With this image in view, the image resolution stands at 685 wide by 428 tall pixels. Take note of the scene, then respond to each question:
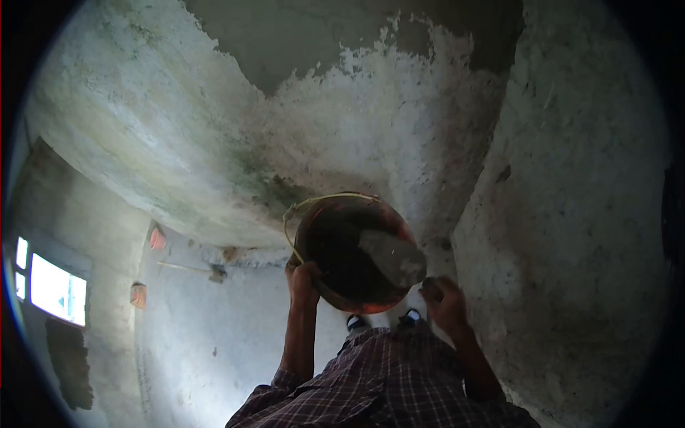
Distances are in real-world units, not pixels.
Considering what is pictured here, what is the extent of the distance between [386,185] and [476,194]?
0.363 m

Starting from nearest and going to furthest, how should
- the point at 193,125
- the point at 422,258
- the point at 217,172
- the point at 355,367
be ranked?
the point at 355,367 < the point at 422,258 < the point at 193,125 < the point at 217,172

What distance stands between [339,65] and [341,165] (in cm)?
34.9

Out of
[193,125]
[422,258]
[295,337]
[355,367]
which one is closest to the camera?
[355,367]

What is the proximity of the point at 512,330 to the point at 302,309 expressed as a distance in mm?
618

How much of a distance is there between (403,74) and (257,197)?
29.50 inches

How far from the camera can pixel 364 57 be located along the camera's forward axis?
350 mm

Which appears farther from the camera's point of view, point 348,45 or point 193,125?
point 193,125

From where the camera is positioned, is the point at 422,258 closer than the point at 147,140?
Yes

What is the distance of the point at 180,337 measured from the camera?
1.524 meters

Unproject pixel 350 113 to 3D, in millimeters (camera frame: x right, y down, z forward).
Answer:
(19, -254, 493)

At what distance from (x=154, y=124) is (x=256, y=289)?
4.691 ft

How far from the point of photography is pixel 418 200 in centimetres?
86.7

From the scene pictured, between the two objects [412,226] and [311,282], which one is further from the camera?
[412,226]

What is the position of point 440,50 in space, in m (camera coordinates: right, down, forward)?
(0.193, -0.331, 0.308)

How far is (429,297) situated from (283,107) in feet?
1.797

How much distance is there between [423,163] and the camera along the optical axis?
25.54 inches

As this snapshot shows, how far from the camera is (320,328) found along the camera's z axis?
1312 mm

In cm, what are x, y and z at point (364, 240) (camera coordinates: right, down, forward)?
(4.6, 4.7, 45.2)

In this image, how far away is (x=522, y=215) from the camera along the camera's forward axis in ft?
1.336

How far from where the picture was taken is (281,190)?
83.2cm

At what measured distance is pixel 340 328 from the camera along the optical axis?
1287 mm

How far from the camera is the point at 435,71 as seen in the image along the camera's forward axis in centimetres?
35.6
